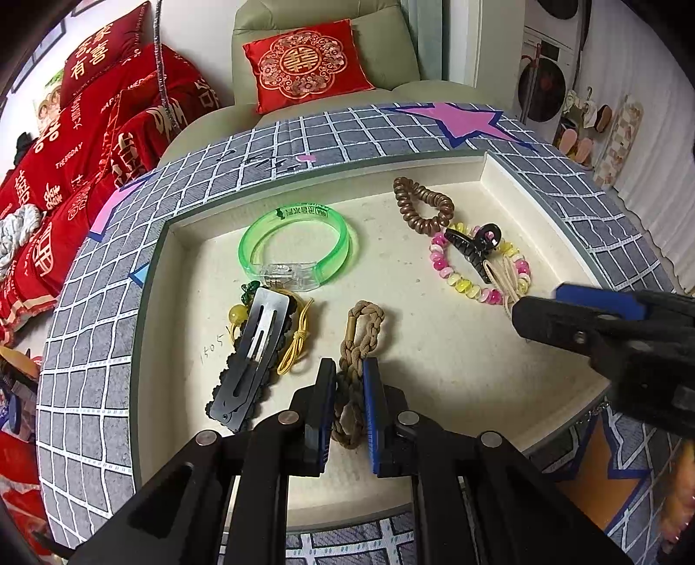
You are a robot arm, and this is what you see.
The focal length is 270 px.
Question: camera to the black snap clip at pixel (x=252, y=361) distance pls
I need it in centimetres. Reply in plain English.
Answer: From where the picture was taken, the black snap clip at pixel (x=252, y=361) is about 13.3 centimetres away.

Question: Could you estimate how far the yellow elastic at pixel (x=298, y=343) is from the camera? I need it in centimetres. Reply in plain English.
Answer: Looking through the camera, the yellow elastic at pixel (x=298, y=343) is about 13.7 centimetres away.

Question: Tell me the distance from the camera to the spot at pixel (x=419, y=296). I need it in centimetres. Reply in plain English.
Answer: The camera sees the spot at pixel (x=419, y=296) at a depth of 15.7 centimetres.

Question: From the camera's point of view, is the spot at pixel (x=452, y=511) or the spot at pixel (x=335, y=254) farther away? Reply in plain English.
Answer: Of the spot at pixel (x=335, y=254) and the spot at pixel (x=452, y=511), the more distant from the viewpoint is the spot at pixel (x=335, y=254).

Question: How far into the scene is the spot at pixel (x=450, y=247), counting from the camera? I need it in centimetres. Reply in plain English.
Answer: The spot at pixel (x=450, y=247) lies at roughly 17.5 centimetres from the camera.

Question: Please report the distance between the lens and the spot at pixel (x=541, y=472). I need it in centimetres. Reply in plain English.
Answer: The spot at pixel (x=541, y=472) has a depth from the camera of 4.7 centimetres.

Question: How far does the yellow elastic at pixel (x=298, y=343) sit from the black snap clip at pixel (x=252, y=361)? I need it in centimetres. Reply in plain English.
Answer: The black snap clip at pixel (x=252, y=361) and the yellow elastic at pixel (x=298, y=343) are 2.7 centimetres apart.

Question: What is the depth separation between the spot at pixel (x=388, y=337) and the spot at pixel (x=431, y=253), the farther of the two? I need it in centimetres. Reply in plain English.
Answer: The spot at pixel (x=431, y=253) is more remote from the camera than the spot at pixel (x=388, y=337) by 2.9 centimetres.

